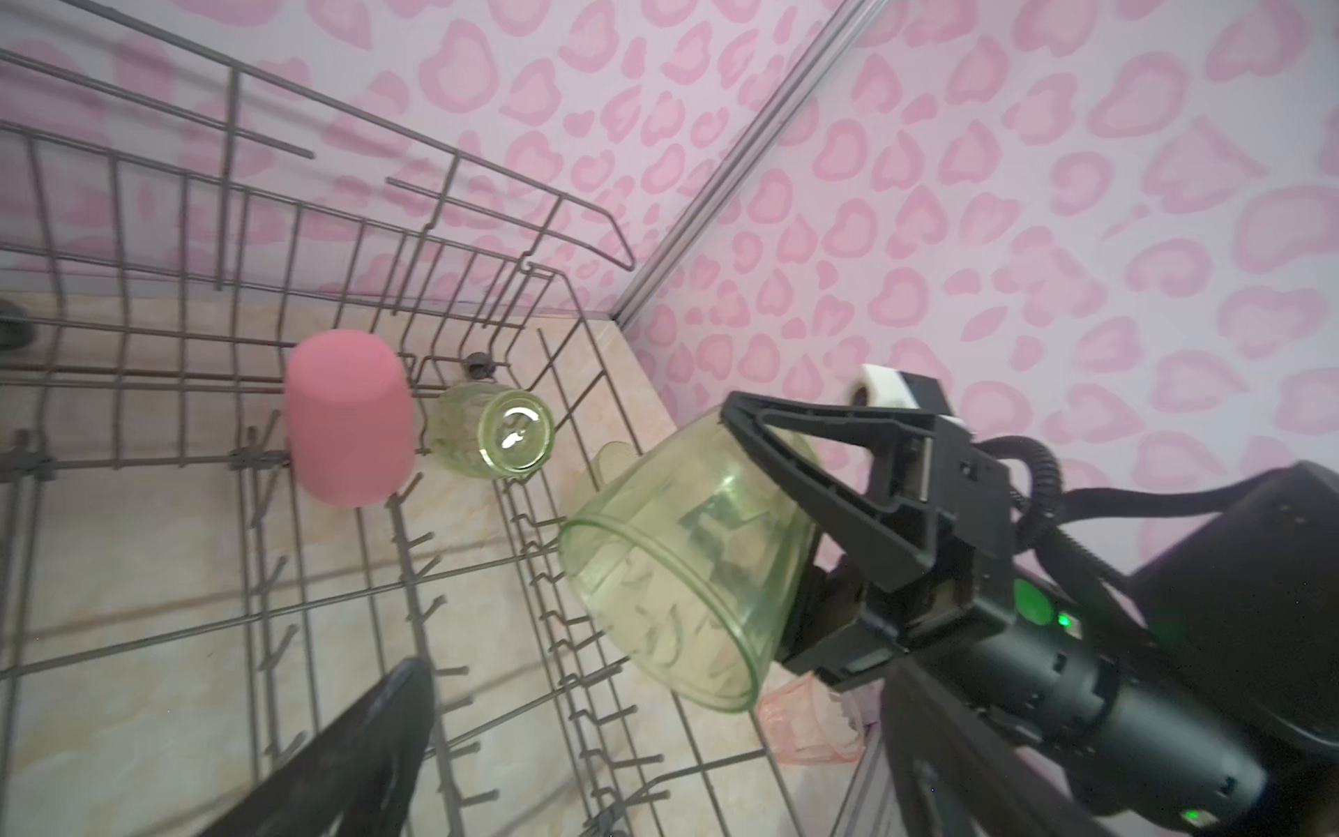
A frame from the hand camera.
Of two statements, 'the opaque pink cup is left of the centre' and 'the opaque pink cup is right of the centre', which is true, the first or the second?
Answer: the first
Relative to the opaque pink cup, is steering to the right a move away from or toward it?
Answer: away from
